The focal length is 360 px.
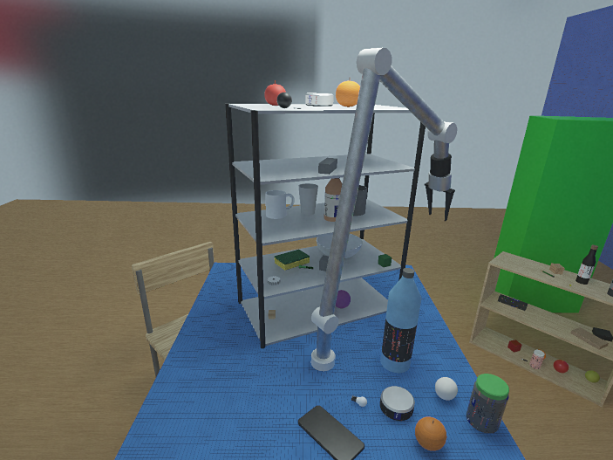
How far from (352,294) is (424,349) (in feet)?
1.187

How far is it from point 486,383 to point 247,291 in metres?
0.898

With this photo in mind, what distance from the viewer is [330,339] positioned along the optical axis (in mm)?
1008

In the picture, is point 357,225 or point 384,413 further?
point 357,225

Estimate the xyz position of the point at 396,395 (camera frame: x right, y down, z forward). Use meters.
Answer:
(0.229, 0.426, 0.901)

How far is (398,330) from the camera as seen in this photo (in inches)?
38.23

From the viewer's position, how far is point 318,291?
4.638 feet

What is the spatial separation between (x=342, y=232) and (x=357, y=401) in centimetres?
43.4

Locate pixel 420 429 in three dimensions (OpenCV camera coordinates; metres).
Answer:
(0.257, 0.452, 0.791)

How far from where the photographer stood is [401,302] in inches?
37.09

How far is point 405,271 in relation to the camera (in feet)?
3.091

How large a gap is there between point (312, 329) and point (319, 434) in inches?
15.47

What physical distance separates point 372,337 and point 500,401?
0.435 meters

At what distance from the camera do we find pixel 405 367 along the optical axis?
101.9 cm

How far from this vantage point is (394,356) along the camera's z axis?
1005 mm

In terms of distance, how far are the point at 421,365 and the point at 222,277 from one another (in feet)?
2.842

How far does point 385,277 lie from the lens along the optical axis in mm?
1551

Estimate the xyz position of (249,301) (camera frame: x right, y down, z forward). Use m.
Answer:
(-0.211, 0.272, 1.343)

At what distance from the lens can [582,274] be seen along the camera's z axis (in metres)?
2.030
